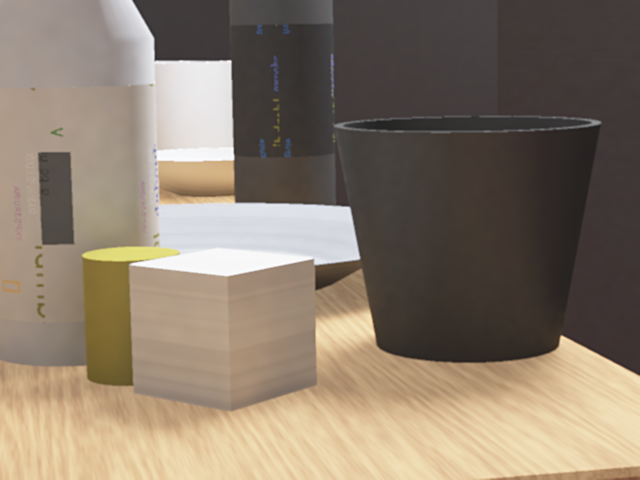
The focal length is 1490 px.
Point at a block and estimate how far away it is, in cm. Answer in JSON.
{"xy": [223, 327], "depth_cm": 43.2}
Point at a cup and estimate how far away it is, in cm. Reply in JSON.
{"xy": [468, 230], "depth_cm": 47.8}
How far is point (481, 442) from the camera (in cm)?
39.7
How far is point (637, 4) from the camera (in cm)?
128.2
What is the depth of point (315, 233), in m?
0.74
